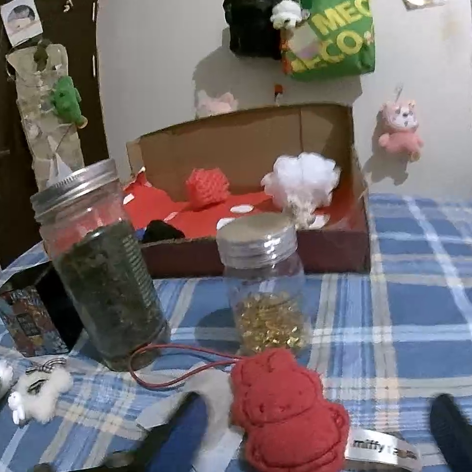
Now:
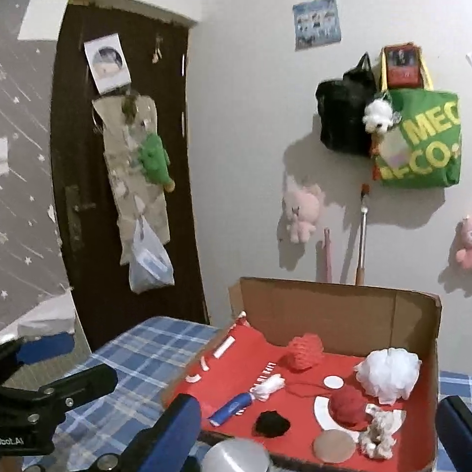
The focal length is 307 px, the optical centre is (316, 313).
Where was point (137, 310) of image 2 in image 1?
hidden
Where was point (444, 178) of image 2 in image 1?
[358, 64]
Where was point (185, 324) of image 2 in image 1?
hidden
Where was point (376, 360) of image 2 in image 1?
[284, 164]
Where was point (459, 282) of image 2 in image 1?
[386, 168]
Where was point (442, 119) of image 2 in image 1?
[352, 11]
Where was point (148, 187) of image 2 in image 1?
[61, 127]
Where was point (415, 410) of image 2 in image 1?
[340, 211]
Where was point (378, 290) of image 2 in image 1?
[282, 109]
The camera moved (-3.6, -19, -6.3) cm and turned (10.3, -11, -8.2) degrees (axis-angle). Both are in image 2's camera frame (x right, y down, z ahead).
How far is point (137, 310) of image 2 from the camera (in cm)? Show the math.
In image 1: hidden, so can't triangulate
Depth ≈ 124.9 cm
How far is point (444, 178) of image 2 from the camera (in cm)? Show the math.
In image 1: (358, 64)
Lens distortion: too large to triangulate
Depth ≈ 93.3 cm
